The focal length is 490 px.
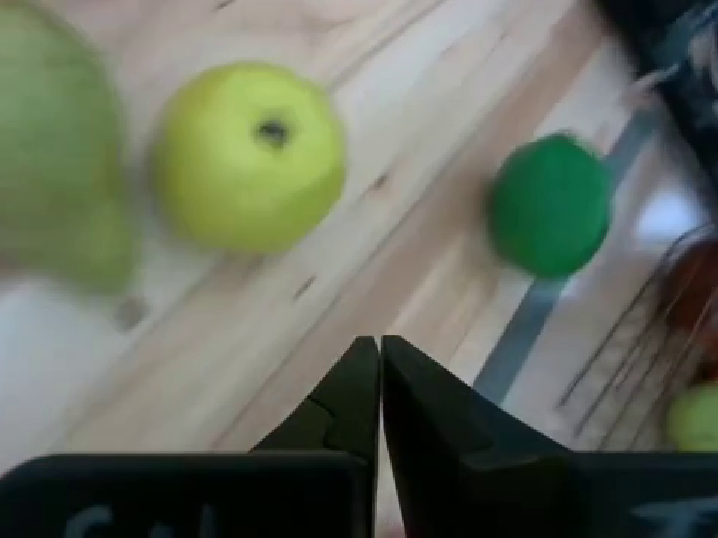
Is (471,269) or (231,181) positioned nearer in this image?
(231,181)

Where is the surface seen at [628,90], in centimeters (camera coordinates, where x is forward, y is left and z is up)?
(45.0, -24.4, 16.2)

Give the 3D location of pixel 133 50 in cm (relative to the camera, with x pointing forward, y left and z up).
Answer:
(20.8, 9.9, 9.7)

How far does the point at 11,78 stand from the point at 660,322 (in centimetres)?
46.7

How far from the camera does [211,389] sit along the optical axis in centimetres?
20.5

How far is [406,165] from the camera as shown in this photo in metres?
0.29

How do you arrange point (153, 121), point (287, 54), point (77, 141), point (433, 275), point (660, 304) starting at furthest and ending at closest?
1. point (660, 304)
2. point (433, 275)
3. point (287, 54)
4. point (153, 121)
5. point (77, 141)

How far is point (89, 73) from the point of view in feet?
0.48

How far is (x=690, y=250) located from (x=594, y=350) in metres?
0.14

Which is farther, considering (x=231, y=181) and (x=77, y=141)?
(x=231, y=181)

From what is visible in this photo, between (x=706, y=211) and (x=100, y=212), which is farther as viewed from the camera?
(x=706, y=211)

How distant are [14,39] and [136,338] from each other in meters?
0.11

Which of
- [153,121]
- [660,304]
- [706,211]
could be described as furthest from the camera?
[706,211]

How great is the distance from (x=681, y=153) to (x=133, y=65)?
0.50 metres

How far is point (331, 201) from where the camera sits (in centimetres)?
19.7

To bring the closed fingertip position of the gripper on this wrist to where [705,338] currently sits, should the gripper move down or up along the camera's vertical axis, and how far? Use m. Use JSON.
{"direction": "down", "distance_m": 0.037}

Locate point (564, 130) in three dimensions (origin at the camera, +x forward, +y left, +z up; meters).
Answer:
(0.384, -0.159, 0.107)

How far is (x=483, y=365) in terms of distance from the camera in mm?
298

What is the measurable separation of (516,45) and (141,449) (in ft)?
1.18

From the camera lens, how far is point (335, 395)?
7.5 cm

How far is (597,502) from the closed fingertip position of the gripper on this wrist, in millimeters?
74

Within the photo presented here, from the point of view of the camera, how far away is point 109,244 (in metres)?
0.17

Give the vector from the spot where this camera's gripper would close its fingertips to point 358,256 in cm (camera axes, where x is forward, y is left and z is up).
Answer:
(14.9, 0.5, 2.7)

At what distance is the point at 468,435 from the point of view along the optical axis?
0.06 m

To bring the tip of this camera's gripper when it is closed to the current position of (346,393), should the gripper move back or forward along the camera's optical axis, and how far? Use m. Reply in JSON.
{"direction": "back", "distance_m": 0.034}

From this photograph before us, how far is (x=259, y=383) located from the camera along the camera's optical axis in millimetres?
218

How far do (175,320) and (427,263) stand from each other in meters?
0.15
